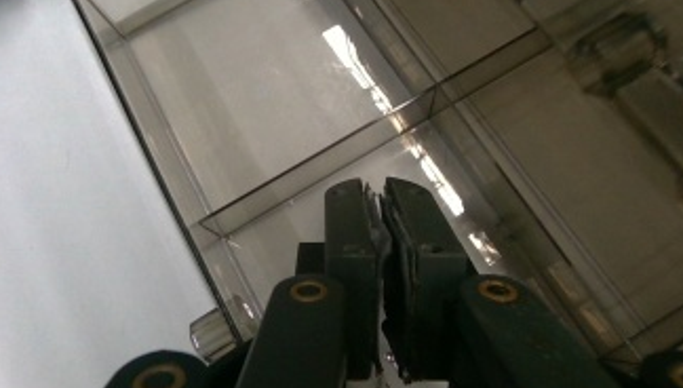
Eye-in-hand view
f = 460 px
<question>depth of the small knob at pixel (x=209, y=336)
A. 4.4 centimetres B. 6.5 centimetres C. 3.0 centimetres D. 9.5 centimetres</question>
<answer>D.</answer>
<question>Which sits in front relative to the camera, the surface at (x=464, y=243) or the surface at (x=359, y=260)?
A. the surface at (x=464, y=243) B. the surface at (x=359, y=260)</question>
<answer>B.</answer>
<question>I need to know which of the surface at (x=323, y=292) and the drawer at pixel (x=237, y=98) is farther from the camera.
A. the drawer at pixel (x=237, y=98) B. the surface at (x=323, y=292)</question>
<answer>A.</answer>
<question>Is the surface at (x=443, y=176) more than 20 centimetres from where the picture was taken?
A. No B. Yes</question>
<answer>A.</answer>
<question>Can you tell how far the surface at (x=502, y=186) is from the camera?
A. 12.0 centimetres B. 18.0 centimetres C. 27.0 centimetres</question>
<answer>A.</answer>
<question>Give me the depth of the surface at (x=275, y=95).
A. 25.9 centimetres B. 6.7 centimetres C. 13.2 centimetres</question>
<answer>C.</answer>
